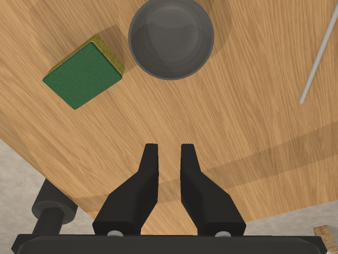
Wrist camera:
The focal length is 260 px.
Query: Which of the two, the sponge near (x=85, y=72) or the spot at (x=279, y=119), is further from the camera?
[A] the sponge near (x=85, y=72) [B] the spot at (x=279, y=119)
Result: B
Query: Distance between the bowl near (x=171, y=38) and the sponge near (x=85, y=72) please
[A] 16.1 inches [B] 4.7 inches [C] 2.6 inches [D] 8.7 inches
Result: B
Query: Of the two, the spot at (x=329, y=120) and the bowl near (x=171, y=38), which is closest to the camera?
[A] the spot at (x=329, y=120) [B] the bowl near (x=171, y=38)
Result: B
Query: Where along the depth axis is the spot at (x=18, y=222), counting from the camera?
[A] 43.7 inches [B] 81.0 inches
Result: B
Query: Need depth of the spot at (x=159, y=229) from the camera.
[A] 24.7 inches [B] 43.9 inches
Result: A
